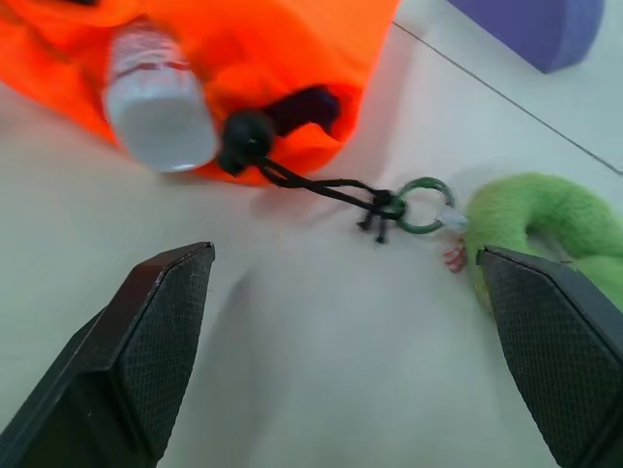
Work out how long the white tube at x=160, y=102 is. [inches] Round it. Roughly 2 inches.
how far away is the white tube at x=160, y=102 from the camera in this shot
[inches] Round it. Its depth is about 4 inches.
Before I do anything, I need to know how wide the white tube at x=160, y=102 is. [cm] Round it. The white tube at x=160, y=102: about 3 centimetres.
